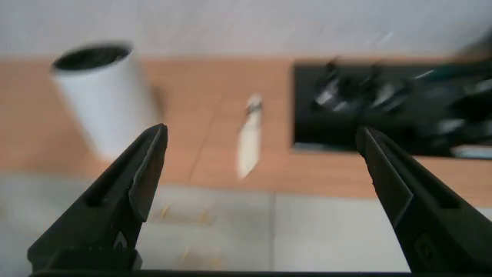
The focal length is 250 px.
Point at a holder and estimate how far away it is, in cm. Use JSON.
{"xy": [101, 95], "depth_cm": 43.6}
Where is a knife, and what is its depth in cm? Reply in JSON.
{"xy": [249, 135], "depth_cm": 51.4}
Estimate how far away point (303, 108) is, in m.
0.575
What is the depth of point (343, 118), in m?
0.539
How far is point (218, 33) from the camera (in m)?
0.845
